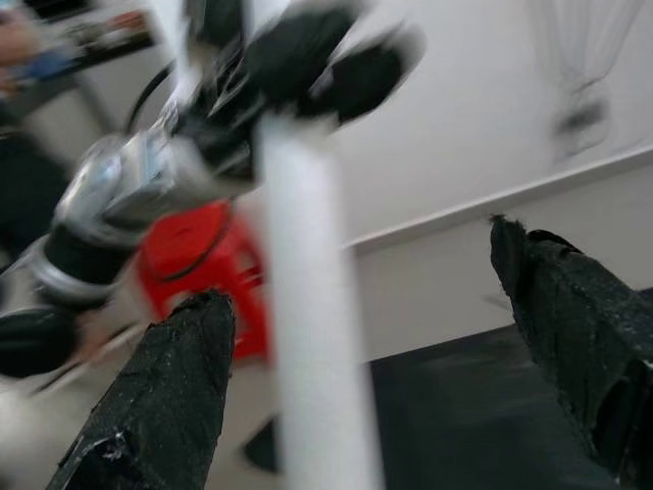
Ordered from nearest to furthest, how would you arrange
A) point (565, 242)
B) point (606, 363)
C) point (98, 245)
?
point (606, 363), point (565, 242), point (98, 245)

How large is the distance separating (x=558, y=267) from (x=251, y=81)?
0.15 meters

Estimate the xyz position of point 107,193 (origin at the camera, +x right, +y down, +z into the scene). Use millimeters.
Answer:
(-141, -31, 266)

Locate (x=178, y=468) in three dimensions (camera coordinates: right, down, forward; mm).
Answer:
(-25, 37, 68)

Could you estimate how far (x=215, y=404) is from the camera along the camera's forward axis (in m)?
0.08

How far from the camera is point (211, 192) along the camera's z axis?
0.25 m

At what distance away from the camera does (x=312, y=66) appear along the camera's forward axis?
0.17 meters

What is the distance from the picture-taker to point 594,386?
67mm

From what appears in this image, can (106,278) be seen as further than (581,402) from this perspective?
Yes

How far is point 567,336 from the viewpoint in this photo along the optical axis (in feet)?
0.24

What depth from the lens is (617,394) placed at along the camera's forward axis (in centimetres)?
6.2

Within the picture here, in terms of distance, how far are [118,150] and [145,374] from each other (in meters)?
0.23

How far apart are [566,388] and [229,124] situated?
190mm

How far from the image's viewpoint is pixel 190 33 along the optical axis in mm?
211

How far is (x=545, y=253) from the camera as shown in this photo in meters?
0.09

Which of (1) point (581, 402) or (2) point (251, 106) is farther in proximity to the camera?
(2) point (251, 106)

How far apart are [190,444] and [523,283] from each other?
73 mm

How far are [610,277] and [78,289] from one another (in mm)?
321

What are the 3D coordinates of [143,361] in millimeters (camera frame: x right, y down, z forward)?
(-32, 21, 73)

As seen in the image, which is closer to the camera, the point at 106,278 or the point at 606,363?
the point at 606,363

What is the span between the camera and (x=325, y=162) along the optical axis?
7.46 inches

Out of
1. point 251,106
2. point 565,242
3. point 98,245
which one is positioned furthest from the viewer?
point 98,245
